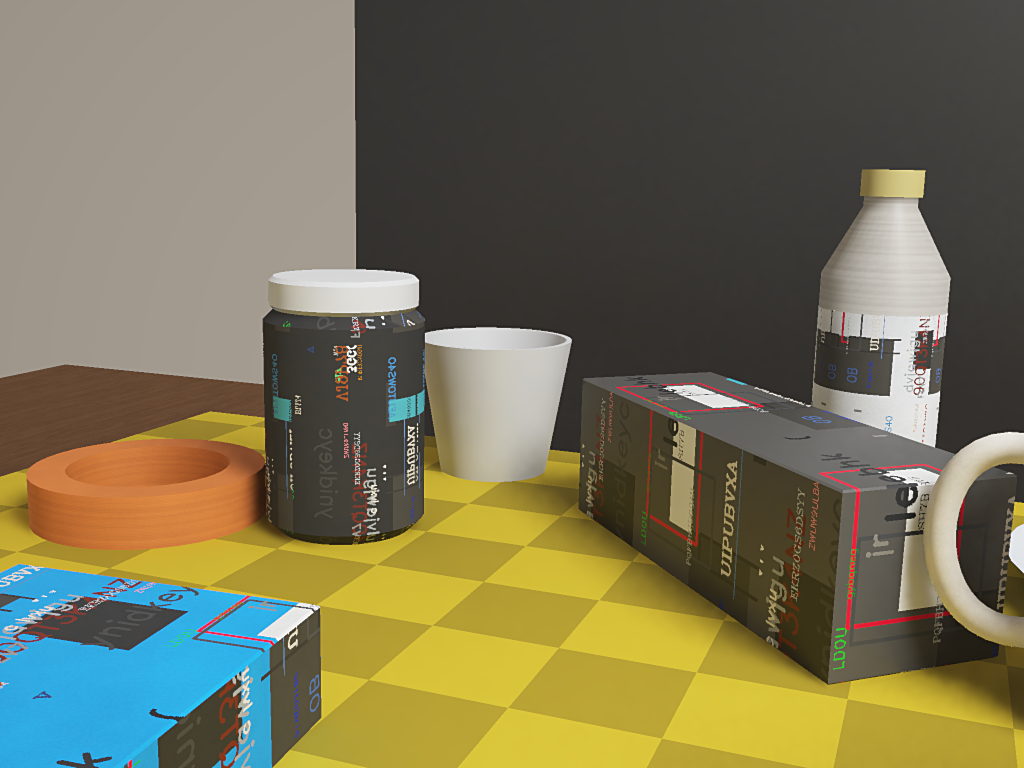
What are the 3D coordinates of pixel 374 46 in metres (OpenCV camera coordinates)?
(-0.114, -0.281, 0.938)

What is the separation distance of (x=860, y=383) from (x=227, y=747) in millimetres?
371

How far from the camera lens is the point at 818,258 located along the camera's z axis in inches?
32.97

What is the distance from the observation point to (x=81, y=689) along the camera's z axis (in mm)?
283

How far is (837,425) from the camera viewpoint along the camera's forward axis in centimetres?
46.2

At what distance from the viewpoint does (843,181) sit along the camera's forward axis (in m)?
0.822

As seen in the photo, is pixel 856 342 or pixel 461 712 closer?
pixel 461 712

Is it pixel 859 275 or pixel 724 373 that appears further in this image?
pixel 724 373

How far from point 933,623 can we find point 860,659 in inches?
1.22

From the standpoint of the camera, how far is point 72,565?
18.78 inches

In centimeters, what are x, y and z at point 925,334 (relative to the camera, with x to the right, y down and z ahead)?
(20.1, -2.4, 54.8)

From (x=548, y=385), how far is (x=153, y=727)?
0.372m

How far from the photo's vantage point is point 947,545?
1.206 feet

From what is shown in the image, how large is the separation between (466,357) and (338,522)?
13.2 centimetres

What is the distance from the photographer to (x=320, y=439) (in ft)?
1.623

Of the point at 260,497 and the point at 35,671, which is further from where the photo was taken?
the point at 260,497

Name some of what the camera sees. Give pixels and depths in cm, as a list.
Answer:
- box [791, 519]: 39.4 cm

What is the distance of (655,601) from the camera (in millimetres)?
450
